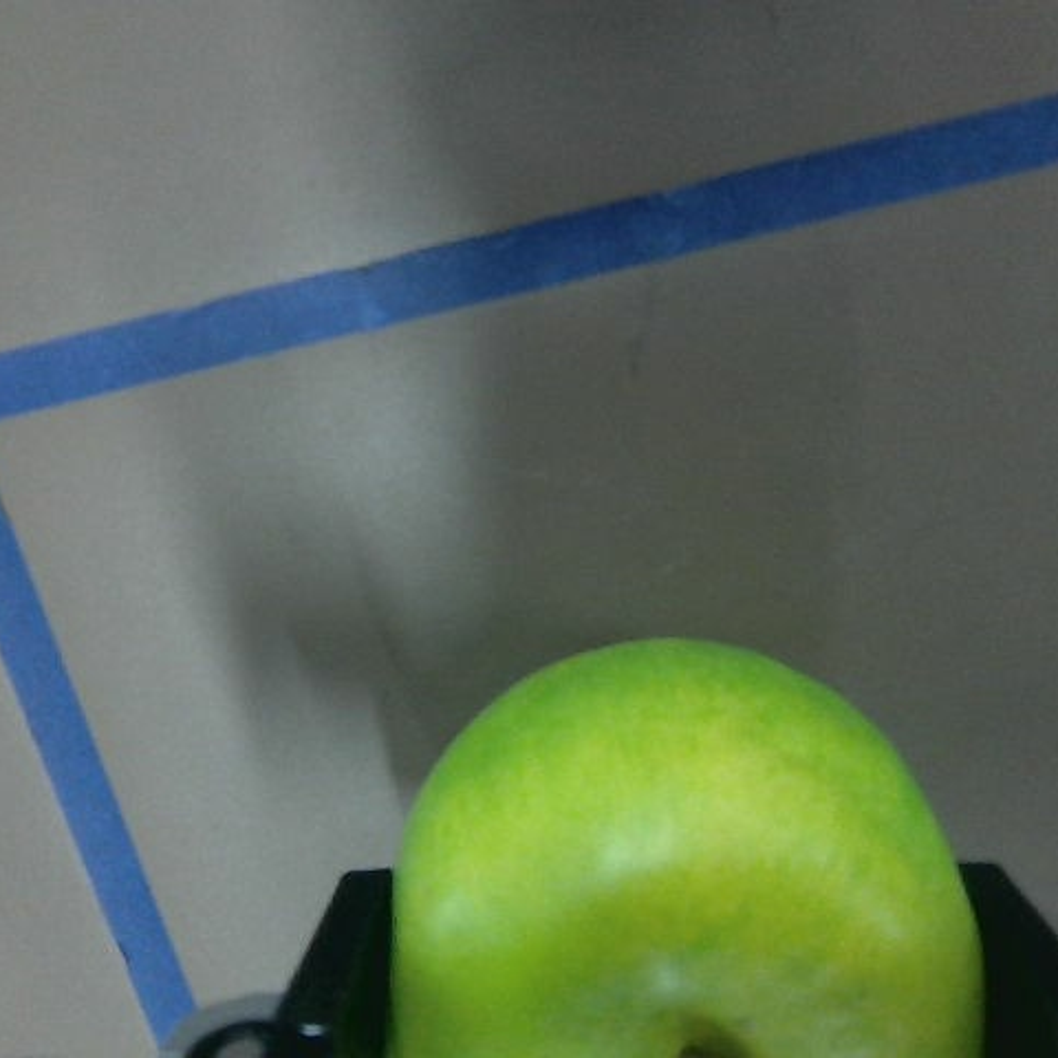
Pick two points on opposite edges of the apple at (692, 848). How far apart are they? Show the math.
Physical span ≈ 7.2 cm
Edge pixels: (402, 848), (948, 848)
Span in pixels = 948 - 402 = 546 px
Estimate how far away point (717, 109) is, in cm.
15.4
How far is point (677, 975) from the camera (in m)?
0.120
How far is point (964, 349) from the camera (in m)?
0.163
